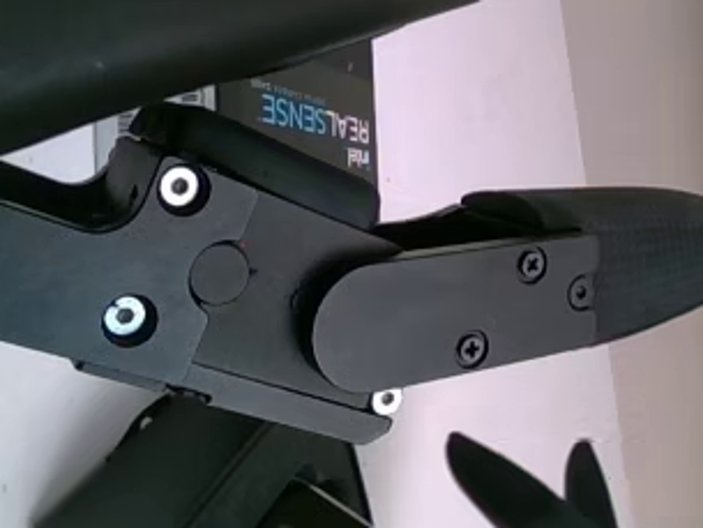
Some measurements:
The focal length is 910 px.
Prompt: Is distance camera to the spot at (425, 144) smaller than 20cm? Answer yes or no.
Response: no

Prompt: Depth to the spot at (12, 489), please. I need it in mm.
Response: I'd say 182mm.

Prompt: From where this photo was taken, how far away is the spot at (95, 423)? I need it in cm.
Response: It's about 19.9cm away.

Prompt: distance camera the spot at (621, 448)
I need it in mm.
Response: Somewhere near 543mm.

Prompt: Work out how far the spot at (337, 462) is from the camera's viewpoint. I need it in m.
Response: It's 0.219m away.

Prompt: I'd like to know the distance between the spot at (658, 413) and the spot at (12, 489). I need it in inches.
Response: They're about 17.1in apart.

